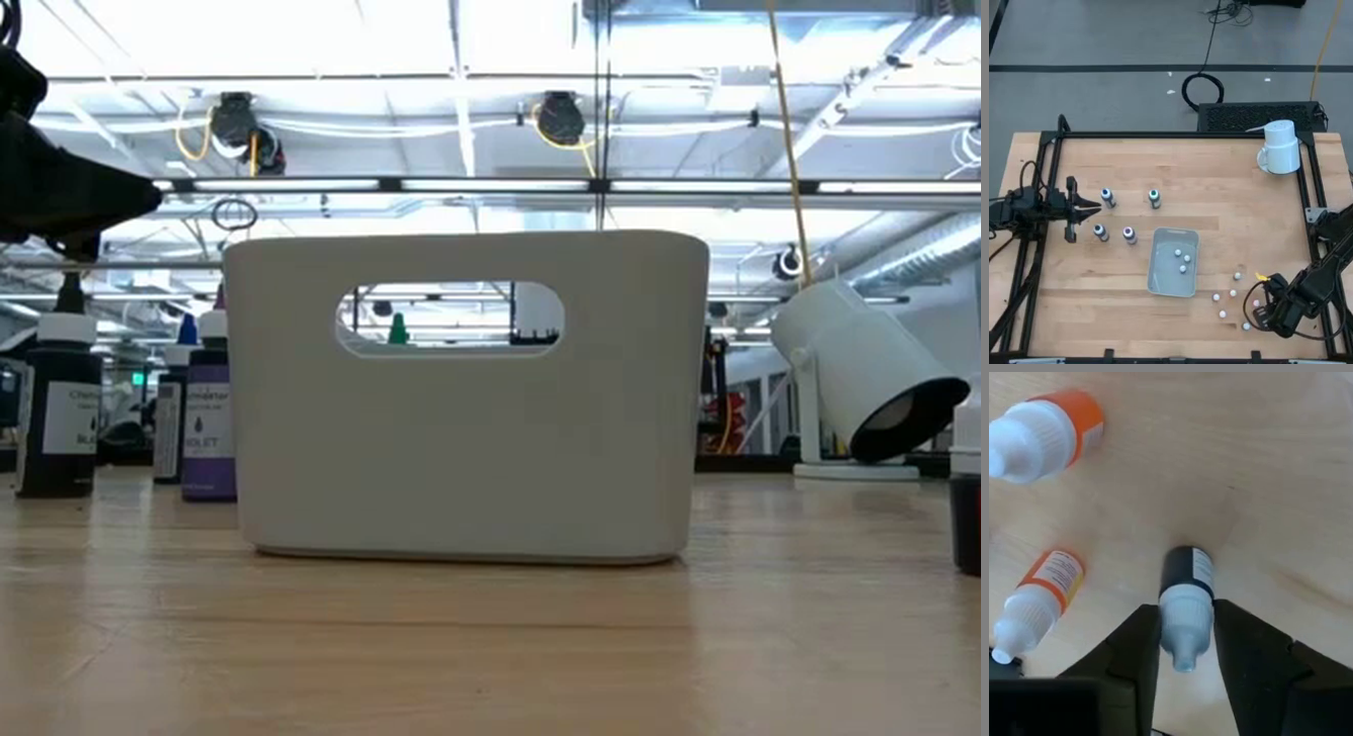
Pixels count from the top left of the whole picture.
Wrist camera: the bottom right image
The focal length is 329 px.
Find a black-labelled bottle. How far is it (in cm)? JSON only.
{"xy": [1185, 574], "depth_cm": 10.6}
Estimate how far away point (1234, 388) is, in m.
0.092
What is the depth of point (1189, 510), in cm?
11.3
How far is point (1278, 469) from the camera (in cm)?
10.2
